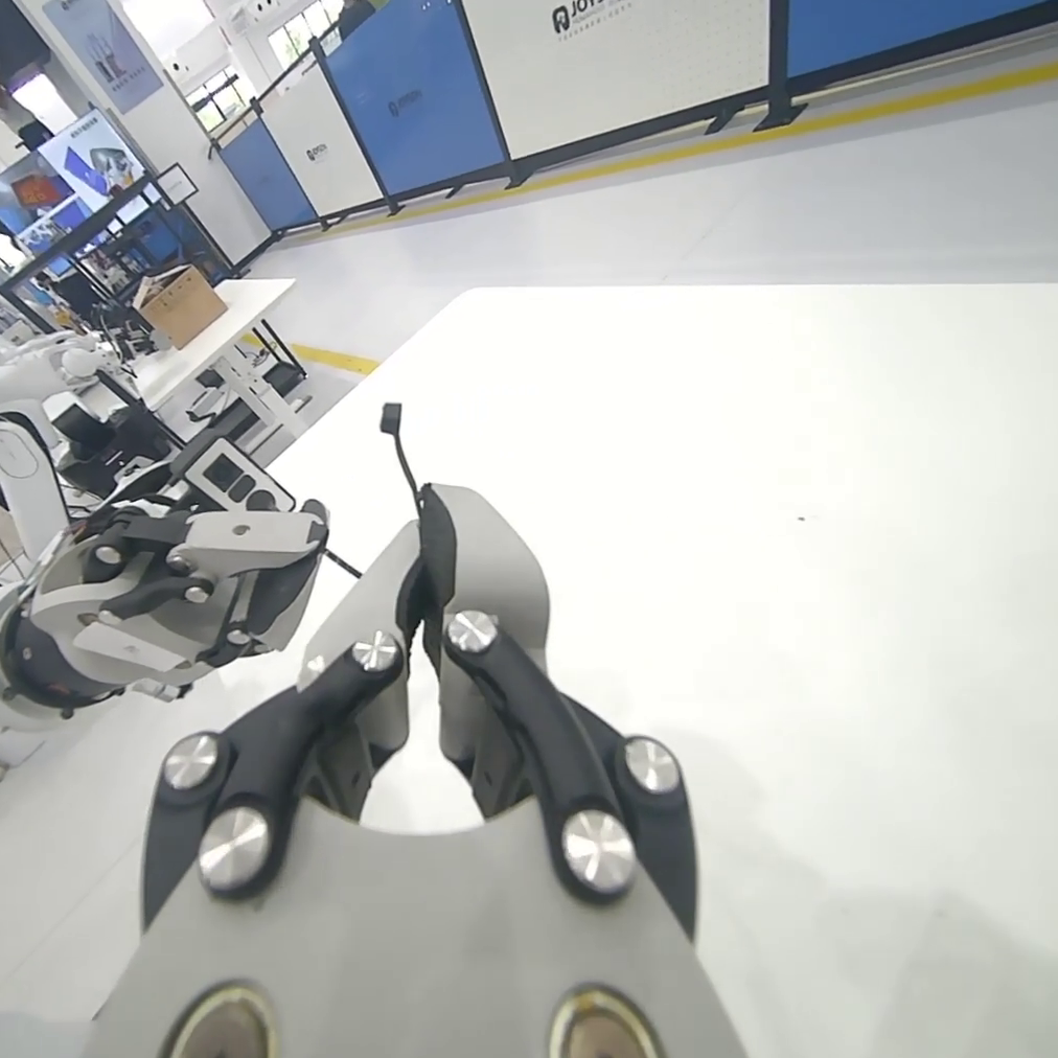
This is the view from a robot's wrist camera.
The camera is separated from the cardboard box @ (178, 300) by 1.49 m.
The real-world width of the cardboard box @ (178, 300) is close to 0.23 m.
